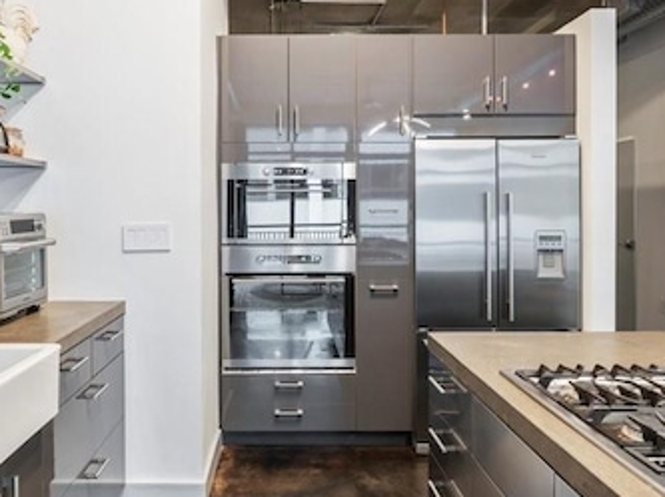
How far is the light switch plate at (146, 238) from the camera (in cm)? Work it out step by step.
Edges: (121, 237), (171, 237)
Physical span: about 22.5 cm
Apparent span = 171 - 121 = 50 px
Focal length: about 590 px
Distance from the camera = focal length * physical span / apparent span = 590 * 22.5 / 50 = 265.5 cm
